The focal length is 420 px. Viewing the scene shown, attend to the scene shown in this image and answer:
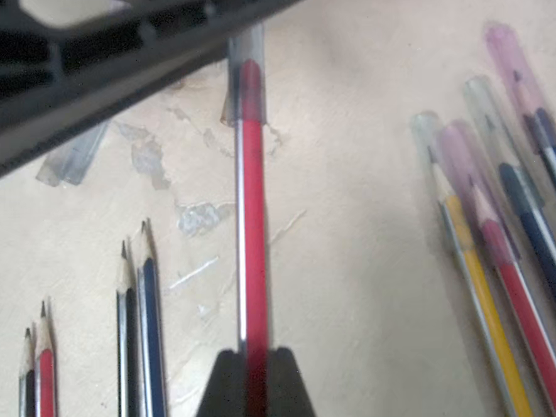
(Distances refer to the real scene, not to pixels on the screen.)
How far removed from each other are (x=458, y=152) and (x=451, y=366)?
68mm

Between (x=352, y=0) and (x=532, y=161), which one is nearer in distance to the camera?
(x=532, y=161)

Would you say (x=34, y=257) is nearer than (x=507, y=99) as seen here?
No

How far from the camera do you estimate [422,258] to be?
161mm

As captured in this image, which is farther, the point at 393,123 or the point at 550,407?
the point at 393,123

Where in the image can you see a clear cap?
(77, 157)

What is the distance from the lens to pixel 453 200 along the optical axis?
0.507 ft

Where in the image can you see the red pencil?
(250,235)

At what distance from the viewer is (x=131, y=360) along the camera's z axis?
17.3cm

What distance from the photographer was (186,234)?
0.181 metres

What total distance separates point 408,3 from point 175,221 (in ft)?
0.436

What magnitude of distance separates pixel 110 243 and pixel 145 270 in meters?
0.025

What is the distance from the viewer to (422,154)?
0.164 metres

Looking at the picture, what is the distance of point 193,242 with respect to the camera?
0.180 meters

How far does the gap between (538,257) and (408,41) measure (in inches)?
3.50

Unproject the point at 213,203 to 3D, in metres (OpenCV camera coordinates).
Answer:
(-0.028, -0.003, 0.180)

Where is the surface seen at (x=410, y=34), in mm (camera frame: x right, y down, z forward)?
(55, -68, 173)

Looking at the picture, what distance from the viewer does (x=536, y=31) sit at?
0.536 feet

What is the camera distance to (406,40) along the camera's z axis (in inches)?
6.81
